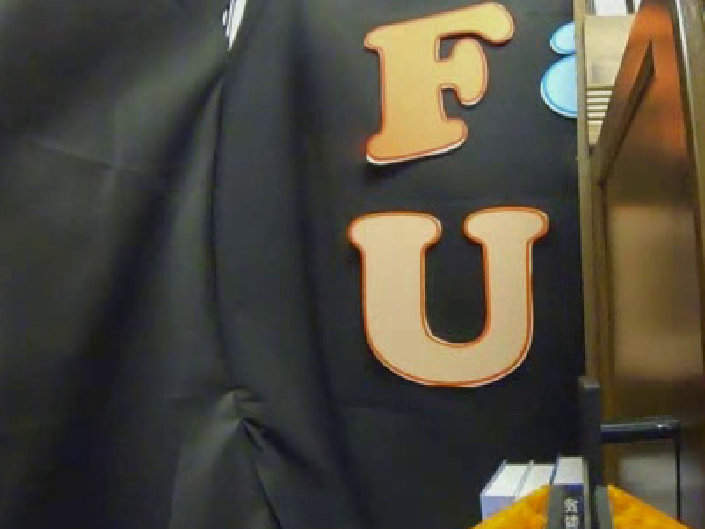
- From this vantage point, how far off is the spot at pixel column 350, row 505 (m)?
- 1.000 metres.
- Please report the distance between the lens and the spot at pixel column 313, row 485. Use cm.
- 98.3 centimetres.
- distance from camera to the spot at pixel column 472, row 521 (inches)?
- 36.1 inches.
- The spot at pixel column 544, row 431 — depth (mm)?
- 845 millimetres.
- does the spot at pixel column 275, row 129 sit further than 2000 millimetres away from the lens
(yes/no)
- No.
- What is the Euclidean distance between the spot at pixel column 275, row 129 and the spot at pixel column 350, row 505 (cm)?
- 79.0 centimetres.
